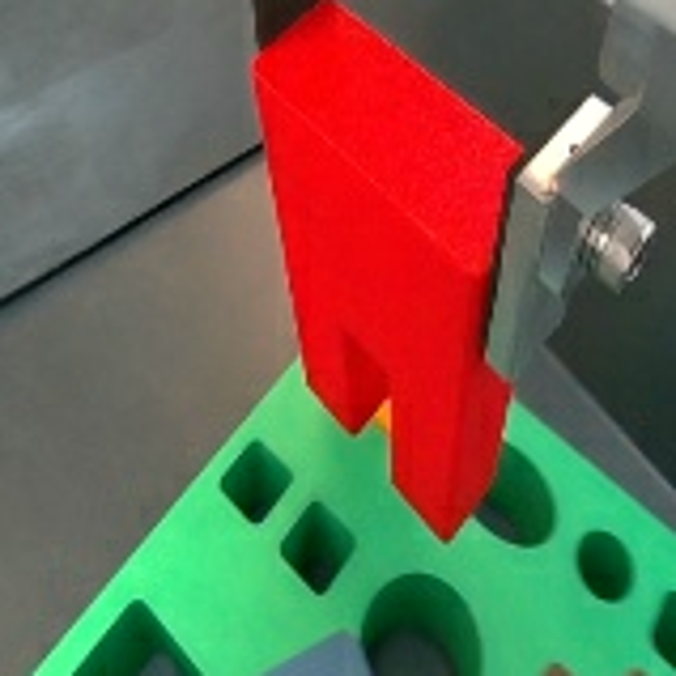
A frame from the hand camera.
### From where this photo was taken, how far away is the point at (x=40, y=525)? I need it in centimetres. Return JSON.
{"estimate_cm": 36.0}

### From where this photo was taken, how far away is the point at (x=223, y=346)? I need it in centimetres. Return JSON.
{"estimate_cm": 41.6}

### From where this photo was taken, how far away is the point at (x=559, y=244)? I need it in centimetres. Return JSON.
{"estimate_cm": 11.1}

### From where this photo was taken, how far away is the point at (x=546, y=656)? I need it in centimetres. Return JSON.
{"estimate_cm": 27.9}

### From where this photo was taken, how far away is the point at (x=435, y=448)? I need it in centimetres. Return JSON.
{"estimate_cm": 17.7}

### From where this photo was taken, how far away is the point at (x=121, y=291)? I need it in centimetres. Return JSON.
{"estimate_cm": 43.7}

